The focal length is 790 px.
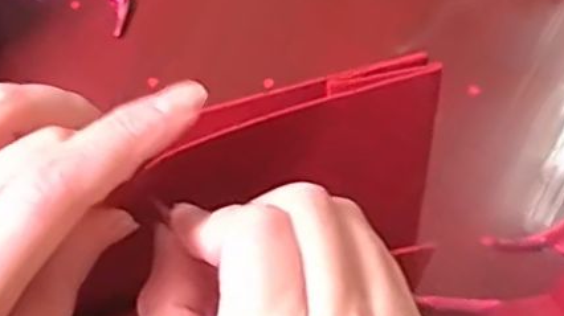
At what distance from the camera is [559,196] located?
400 mm

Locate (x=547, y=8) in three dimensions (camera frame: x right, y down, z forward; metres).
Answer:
(0.138, -0.079, 0.455)

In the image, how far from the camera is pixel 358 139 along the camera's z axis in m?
0.269

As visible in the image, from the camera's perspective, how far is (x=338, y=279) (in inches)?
8.01

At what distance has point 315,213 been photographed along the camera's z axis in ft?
0.700

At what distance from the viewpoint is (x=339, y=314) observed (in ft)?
0.650

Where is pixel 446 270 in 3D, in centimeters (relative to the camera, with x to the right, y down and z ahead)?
(7.1, 5.0, 36.8)

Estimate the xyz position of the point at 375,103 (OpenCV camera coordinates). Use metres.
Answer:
(0.029, -0.017, 0.262)

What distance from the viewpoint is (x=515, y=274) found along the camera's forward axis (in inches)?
14.88

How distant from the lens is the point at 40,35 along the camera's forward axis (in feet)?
1.364

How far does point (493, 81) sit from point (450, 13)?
0.045m

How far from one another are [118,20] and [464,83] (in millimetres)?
182

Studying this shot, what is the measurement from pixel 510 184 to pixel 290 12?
140 mm

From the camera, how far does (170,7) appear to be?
16.81 inches

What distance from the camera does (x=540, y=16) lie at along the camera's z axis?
45.1 cm

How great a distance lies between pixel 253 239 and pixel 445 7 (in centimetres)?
28.2

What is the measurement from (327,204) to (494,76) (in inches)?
9.28
